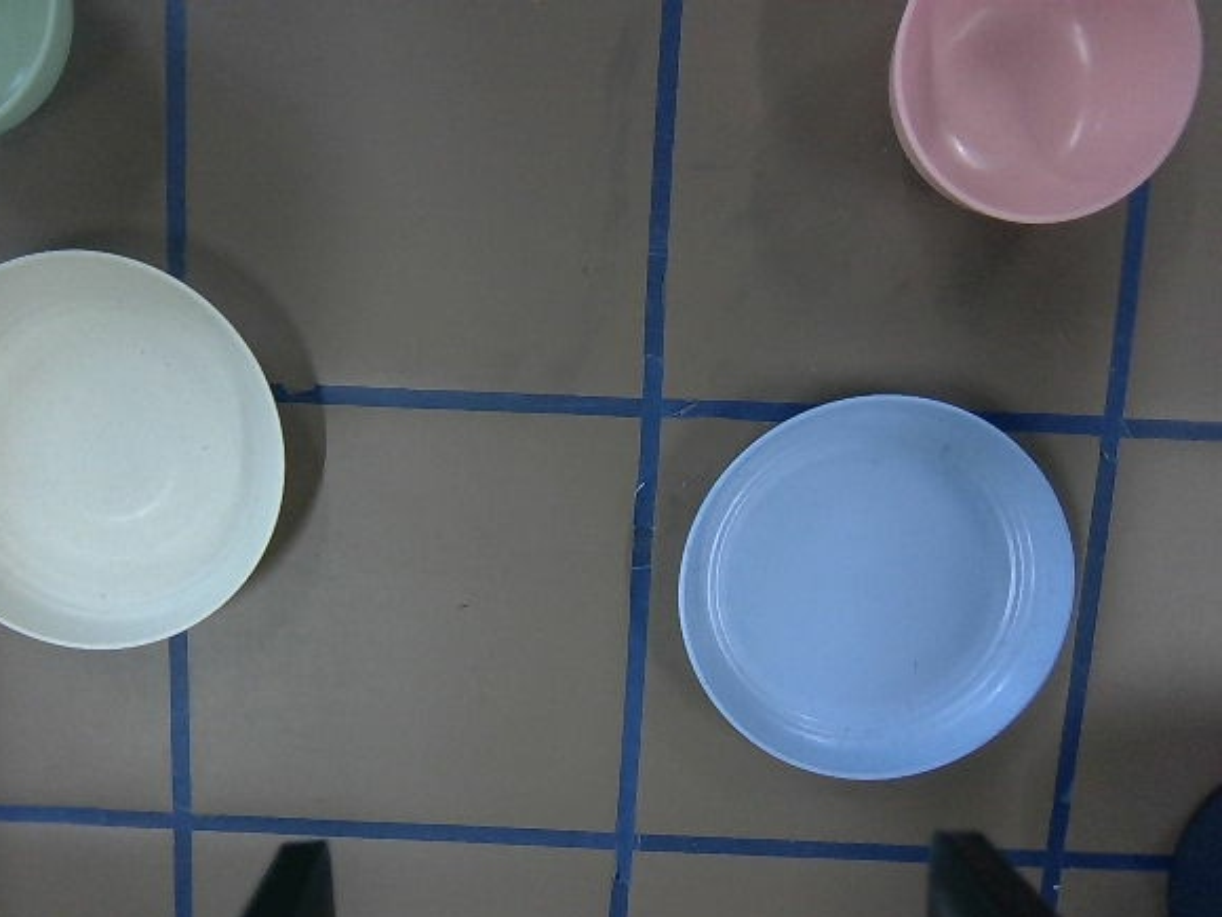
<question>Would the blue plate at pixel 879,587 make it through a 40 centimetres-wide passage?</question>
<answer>Yes</answer>
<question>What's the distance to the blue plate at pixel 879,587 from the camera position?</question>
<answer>The blue plate at pixel 879,587 sits about 52.0 centimetres away.</answer>
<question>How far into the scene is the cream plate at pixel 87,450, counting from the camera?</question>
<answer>Maybe 51.1 centimetres.</answer>
